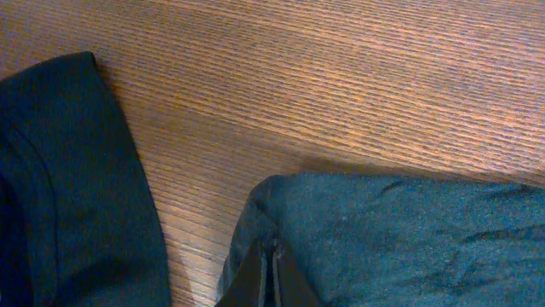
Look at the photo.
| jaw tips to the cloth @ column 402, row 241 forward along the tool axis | 1.1 inches. |
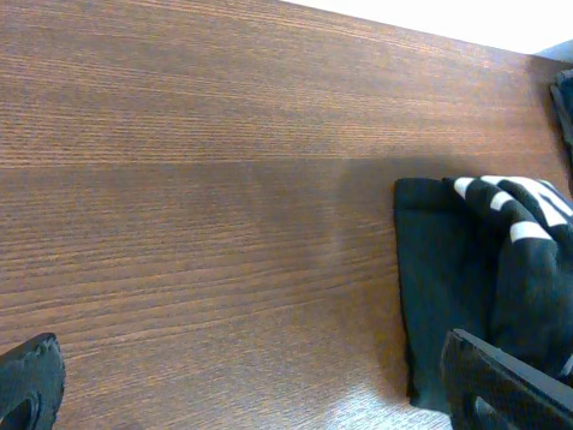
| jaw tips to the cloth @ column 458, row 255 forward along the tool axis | 8.5 inches. |
